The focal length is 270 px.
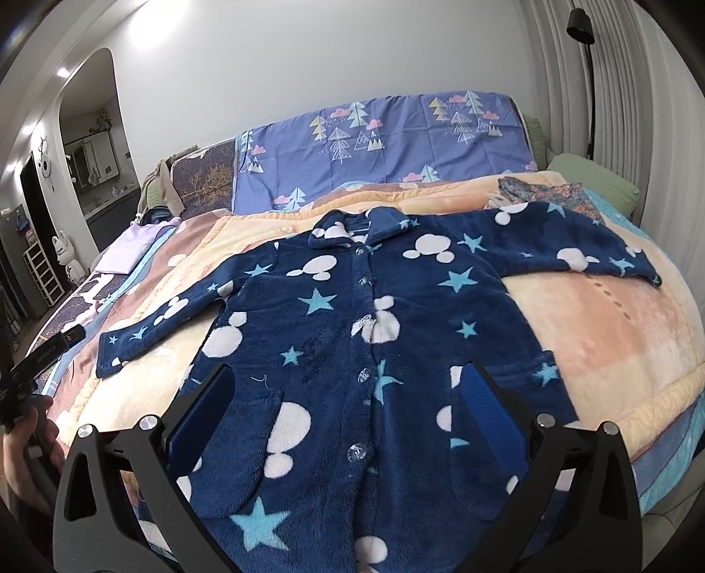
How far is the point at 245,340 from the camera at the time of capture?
12.88 inches

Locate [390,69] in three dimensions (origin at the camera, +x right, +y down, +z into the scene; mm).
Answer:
(204, -1103, 1044)

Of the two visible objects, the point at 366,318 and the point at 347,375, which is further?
the point at 366,318

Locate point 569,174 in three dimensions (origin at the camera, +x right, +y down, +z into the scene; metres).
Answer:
(0.929, -0.477, 0.795)

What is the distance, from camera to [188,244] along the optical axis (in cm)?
80.2

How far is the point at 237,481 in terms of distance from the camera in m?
0.173

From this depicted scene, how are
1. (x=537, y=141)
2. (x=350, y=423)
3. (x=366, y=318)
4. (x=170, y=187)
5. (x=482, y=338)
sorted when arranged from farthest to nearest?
(x=170, y=187), (x=537, y=141), (x=366, y=318), (x=482, y=338), (x=350, y=423)

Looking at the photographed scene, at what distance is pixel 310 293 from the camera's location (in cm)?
38.6

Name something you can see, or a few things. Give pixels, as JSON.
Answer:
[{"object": "green pillow", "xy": [595, 181]}, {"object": "peach blanket", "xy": [608, 326]}]

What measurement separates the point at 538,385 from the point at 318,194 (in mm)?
1152

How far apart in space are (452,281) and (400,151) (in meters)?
0.971

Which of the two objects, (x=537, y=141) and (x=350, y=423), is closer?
(x=350, y=423)

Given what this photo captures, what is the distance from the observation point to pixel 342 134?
1.131 m

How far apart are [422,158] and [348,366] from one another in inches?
43.39

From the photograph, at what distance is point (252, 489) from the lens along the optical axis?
16.8 cm

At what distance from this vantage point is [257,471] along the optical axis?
182mm

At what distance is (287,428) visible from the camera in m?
0.224

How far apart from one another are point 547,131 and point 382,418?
5.551ft
